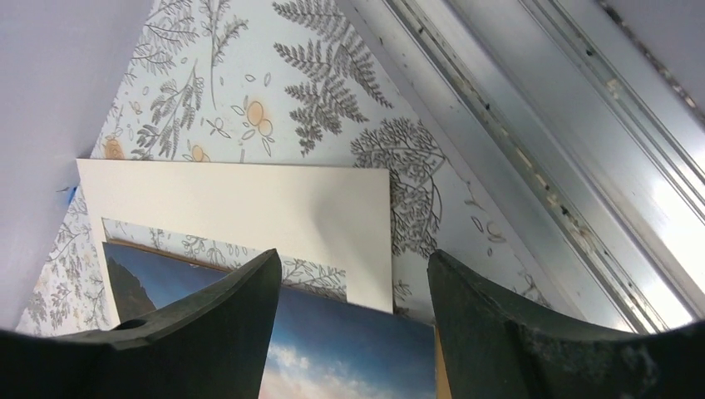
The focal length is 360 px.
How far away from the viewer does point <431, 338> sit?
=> Somewhere near 16.1 centimeters.
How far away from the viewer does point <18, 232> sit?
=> Somewhere near 34.2 centimeters.
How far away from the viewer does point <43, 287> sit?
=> Somewhere near 42.9 centimeters.
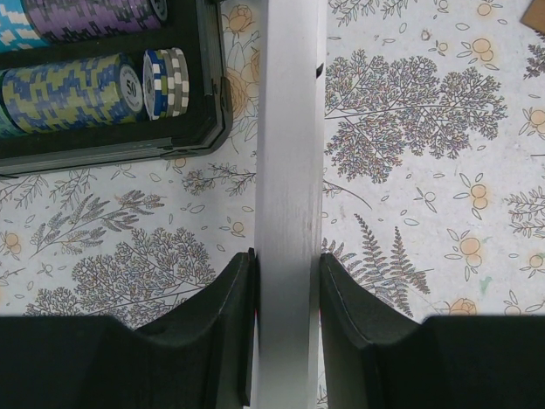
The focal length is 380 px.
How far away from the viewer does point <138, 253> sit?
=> Somewhere near 27.7 centimeters.
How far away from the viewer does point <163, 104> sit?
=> Somewhere near 21.3 centimeters.
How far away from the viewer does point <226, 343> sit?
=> Somewhere near 7.2 centimeters.
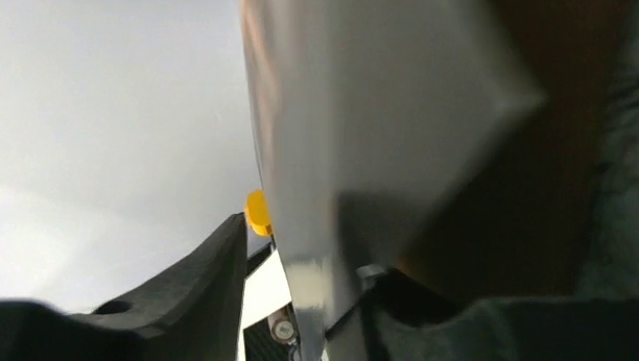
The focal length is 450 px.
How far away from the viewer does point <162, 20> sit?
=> Somewhere near 49.9 centimeters.
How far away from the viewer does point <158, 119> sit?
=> Somewhere near 62.5 centimeters.
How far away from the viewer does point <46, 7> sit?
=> Somewhere near 44.7 centimeters.
